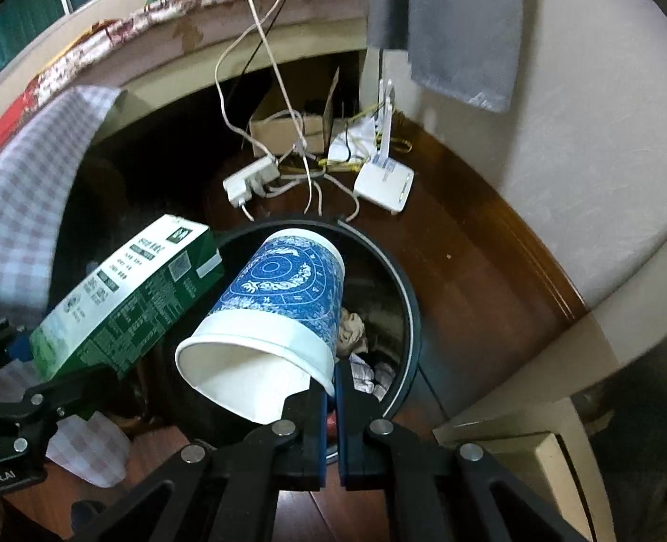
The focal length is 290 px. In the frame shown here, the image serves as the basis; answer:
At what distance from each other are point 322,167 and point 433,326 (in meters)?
0.46

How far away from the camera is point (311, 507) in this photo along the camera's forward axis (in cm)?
33.4

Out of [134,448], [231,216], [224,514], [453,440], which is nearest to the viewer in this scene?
[224,514]

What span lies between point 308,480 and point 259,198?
0.67m

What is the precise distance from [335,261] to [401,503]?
123mm

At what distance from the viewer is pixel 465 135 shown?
558 mm

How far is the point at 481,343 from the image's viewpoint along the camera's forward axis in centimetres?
46.0

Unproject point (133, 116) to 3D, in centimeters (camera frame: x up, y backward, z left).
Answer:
(36.8, -48.3, 45.2)

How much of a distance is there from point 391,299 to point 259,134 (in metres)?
0.62

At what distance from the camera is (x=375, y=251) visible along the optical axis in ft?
0.88

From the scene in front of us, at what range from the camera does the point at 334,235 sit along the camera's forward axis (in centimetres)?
29.3

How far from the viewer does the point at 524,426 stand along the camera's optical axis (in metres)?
0.15

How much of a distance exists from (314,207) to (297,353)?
0.57 meters

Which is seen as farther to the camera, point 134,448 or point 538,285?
point 538,285

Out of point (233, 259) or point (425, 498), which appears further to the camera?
point (233, 259)

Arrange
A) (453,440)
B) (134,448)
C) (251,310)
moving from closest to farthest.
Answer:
(251,310) → (453,440) → (134,448)

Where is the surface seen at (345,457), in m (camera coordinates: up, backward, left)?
(-0.051, -0.069, -0.004)

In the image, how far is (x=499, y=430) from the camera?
0.631ft

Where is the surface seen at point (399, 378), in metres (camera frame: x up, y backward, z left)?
(-0.081, -0.207, -0.051)

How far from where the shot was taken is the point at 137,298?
124 millimetres

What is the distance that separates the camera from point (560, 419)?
0.392 feet

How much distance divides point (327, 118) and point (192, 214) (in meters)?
0.43

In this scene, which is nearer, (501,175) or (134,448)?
(134,448)
